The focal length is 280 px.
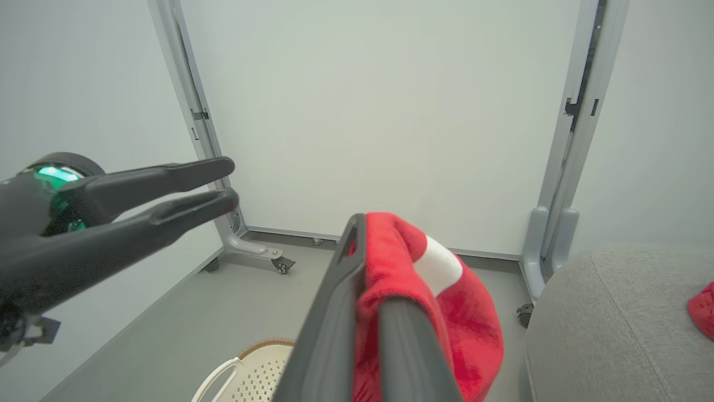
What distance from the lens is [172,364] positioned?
630mm

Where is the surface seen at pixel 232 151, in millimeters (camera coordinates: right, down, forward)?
(-402, -160, 887)

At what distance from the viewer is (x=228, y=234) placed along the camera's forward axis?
888mm

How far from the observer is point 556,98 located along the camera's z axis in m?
0.578

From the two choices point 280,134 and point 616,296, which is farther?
point 280,134

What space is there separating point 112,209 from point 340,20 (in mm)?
658

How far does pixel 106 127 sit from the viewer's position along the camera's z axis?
0.560 m

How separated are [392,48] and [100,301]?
0.858 m

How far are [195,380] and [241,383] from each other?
0.693 feet

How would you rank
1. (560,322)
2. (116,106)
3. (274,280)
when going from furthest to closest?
(274,280) > (116,106) > (560,322)

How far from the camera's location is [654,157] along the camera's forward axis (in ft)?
1.850

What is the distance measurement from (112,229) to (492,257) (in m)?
0.848

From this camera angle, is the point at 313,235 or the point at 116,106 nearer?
the point at 116,106

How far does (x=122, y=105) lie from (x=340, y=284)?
75.9 centimetres

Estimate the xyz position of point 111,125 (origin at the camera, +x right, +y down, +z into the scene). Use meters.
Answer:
(-0.524, -0.160, 0.567)

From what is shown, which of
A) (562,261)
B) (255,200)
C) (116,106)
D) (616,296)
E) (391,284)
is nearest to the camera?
(391,284)

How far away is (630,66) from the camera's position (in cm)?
51.5

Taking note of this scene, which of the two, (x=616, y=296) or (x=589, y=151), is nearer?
(x=616, y=296)

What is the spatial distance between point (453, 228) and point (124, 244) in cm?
77.0

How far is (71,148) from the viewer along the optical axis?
0.503m

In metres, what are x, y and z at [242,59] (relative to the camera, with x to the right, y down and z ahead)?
(-0.311, -0.386, 0.741)

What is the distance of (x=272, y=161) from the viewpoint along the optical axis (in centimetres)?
86.0

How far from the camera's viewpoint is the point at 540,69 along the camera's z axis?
56.5cm
